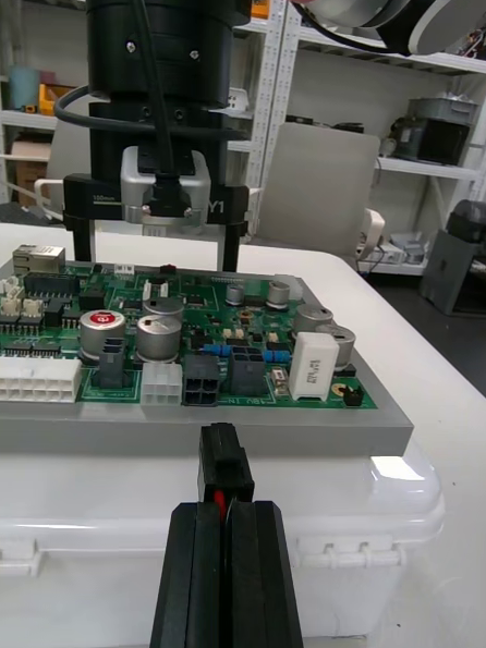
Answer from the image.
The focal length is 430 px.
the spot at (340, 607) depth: 20.9 cm.
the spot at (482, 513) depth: 32.4 cm.
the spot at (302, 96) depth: 266.3 cm.
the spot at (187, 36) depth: 22.5 cm.
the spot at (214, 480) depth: 10.8 cm.
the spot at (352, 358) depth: 20.0 cm.
